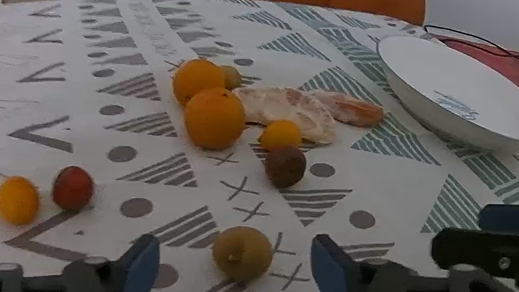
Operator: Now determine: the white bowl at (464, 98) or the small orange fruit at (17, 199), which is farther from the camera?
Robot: the white bowl
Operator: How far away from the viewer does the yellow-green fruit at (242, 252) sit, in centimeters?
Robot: 18.1 centimeters
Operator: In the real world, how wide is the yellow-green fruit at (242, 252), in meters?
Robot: 0.028 meters
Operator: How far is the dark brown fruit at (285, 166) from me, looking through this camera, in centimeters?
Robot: 24.0 centimeters
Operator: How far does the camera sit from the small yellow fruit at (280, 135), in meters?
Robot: 0.267 meters
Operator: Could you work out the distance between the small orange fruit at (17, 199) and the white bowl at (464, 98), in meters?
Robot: 0.440 meters
